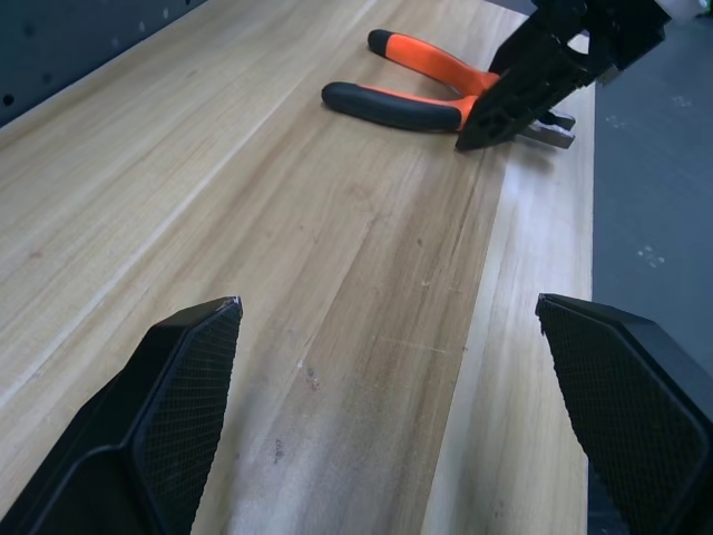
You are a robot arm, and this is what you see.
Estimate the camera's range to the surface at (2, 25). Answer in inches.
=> 7.1 inches
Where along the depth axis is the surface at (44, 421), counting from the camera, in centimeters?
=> 13.6 centimeters
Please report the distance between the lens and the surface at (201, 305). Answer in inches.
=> 3.8 inches
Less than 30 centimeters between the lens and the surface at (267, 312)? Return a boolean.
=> true
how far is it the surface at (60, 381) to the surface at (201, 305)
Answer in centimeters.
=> 8.5 centimeters
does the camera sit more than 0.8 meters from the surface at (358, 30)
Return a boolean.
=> false
